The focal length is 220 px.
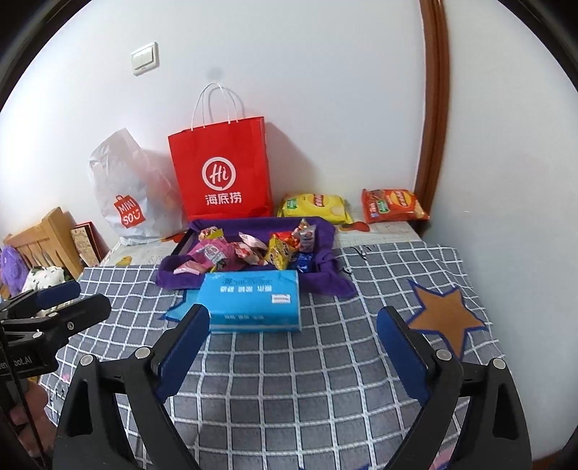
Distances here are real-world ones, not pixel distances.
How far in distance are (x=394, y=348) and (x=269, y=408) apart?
0.714 ft

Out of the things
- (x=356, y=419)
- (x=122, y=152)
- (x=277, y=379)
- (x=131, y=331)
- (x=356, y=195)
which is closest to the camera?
(x=356, y=419)

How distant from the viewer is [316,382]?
0.818ft

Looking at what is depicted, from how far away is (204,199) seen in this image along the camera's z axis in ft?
1.714

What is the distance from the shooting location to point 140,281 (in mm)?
403

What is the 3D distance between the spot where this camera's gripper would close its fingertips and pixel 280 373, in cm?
19.3

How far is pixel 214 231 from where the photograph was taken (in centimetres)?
44.5

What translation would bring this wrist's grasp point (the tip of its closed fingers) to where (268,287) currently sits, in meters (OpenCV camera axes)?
(-0.037, 0.024, 0.190)

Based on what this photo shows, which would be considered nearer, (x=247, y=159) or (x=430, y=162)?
(x=247, y=159)

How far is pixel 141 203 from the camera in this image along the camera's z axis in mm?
462

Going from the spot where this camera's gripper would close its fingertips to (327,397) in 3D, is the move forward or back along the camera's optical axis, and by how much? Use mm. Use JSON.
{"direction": "forward", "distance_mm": 101}

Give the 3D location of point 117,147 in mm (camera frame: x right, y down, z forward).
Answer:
(-411, -230, 357)

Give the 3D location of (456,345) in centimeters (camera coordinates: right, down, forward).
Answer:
(25.6, 15.6, 25.6)

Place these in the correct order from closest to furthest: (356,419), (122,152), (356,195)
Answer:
(356,419) → (122,152) → (356,195)

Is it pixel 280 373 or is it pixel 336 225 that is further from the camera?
pixel 336 225

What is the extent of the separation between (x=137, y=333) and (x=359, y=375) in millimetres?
371

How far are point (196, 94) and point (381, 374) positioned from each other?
70.5 cm

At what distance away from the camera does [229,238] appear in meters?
0.530

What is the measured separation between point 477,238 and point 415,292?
246 mm

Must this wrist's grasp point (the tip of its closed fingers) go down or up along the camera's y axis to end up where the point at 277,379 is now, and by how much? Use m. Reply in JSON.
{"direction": "down", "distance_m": 0.139}

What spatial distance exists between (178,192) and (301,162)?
357 millimetres

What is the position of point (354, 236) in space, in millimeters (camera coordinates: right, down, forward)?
(146, -23, 523)

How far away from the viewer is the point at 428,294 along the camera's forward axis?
35.7 cm

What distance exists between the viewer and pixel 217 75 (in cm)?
41.6

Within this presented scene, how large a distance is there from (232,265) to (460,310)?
17.26 inches

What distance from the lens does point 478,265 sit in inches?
15.88

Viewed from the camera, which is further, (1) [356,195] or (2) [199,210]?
(1) [356,195]
